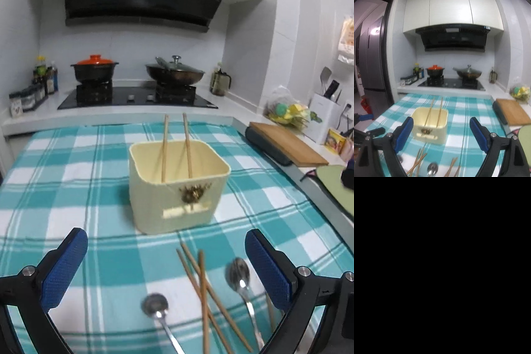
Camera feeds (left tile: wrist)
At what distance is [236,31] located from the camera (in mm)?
965

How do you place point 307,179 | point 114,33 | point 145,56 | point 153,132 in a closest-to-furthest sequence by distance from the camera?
point 307,179 → point 153,132 → point 114,33 → point 145,56

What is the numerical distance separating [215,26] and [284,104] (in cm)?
76.4

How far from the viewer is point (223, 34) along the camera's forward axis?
106.9cm

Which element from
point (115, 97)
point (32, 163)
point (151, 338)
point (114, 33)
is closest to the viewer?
point (151, 338)

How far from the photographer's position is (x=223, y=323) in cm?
21.9

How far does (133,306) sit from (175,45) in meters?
1.34

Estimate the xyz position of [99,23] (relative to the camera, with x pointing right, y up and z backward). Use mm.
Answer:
(-451, 934, -816)

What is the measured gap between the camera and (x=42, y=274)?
0.194ft

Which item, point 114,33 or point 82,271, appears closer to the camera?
point 82,271

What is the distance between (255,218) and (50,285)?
1.390 ft

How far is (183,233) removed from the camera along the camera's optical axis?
0.35 meters

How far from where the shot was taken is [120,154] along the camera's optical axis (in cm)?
53.9

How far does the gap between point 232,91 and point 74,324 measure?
52.91 inches

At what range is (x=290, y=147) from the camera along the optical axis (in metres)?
0.59

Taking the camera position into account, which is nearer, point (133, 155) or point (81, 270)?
point (81, 270)

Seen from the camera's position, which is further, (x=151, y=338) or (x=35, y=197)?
(x=35, y=197)

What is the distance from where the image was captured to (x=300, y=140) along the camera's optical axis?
69.3cm

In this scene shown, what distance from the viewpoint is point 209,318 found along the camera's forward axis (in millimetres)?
224

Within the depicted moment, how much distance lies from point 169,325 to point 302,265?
0.961ft

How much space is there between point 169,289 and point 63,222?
0.23 m

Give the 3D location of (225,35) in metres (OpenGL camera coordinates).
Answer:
(0.370, 1.012, -1.075)

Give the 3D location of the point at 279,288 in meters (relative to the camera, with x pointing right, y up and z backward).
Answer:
(0.048, -0.050, -0.067)
